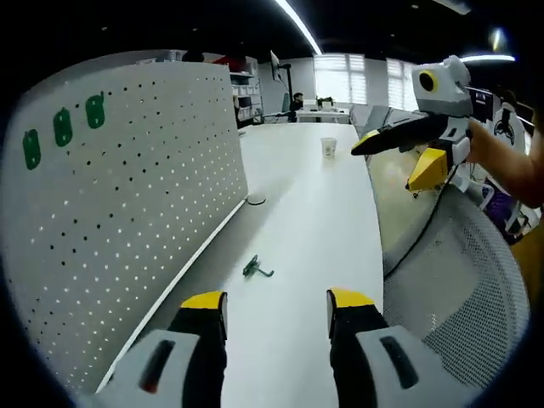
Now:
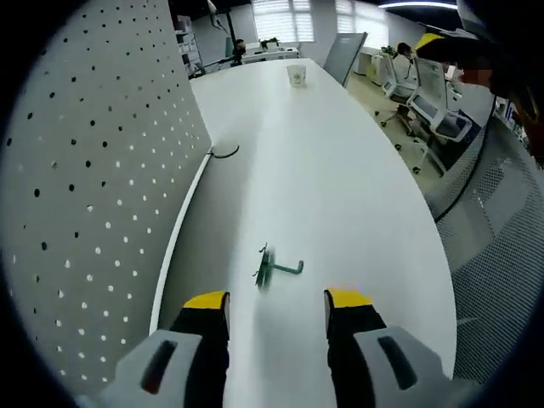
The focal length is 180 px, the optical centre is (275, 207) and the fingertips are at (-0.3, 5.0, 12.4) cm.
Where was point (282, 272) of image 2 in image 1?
[260, 273]
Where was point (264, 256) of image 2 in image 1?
[253, 261]
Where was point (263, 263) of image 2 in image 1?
[251, 263]
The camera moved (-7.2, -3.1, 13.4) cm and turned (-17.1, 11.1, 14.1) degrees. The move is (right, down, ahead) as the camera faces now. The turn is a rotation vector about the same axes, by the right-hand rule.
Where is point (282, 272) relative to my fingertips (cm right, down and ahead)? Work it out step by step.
Match in image 1: (260, 273)
Lens distortion: small
Corrected for the turn = (260, 273) rotated by (17.1, -11.1, -14.1) degrees = (236, 224)
Parallax in y = 224 − 272 = -48 px
Pixels from centre = 224 − 207 = 17 px
Depth = (focal length × move down − pixels from centre × move ahead) ÷ parallax = (180 × (-3.1) − 17 × 13.4) ÷ (-48) = (-558 − 227.8) ÷ (-48) = -785.8 ÷ (-48) = 16.4 cm
Right of the camera ≈ 0.7 cm
Down from the camera ≈ 6.2 cm
From the fingertips = (right, down, depth) − fingertips = (0.7, 6.2, 16.4) − (-0.3, 5.0, 12.4) = (1.0, 1.2, 4.0) cm
Between the fingers? no
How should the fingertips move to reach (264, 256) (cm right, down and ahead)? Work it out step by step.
Match in image 1: (253, 261)
Lens distortion: small
Corrected for the turn = (253, 261) rotated by (17.1, -11.1, -14.1) degrees = (226, 215)
Parallax in y = 215 − 256 = -41 px
Pixels from centre = 215 − 207 = 8 px
Depth = (focal length × move down − pixels from centre × move ahead) ÷ parallax = (180 × (-3.1) − 8 × 13.4) ÷ (-41) = (-558 − 107.2) ÷ (-41) = -665.2 ÷ (-41) = 16.2 cm
Right of the camera = (x − centre x) × depth ÷ focal length = (264 − 275) × 16.2 ÷ 180 = -1.0 cm
Down from the camera = (y − centre y) × depth ÷ focal length = (256 − 207) × 16.2 ÷ 180 = 4.4 cm
From the fingertips = (right, down, depth) − fingertips = (-1.0, 4.4, 16.2) − (-0.3, 5.0, 12.4) = (-0.7, -0.6, 3.8) cm
Between the fingers? no
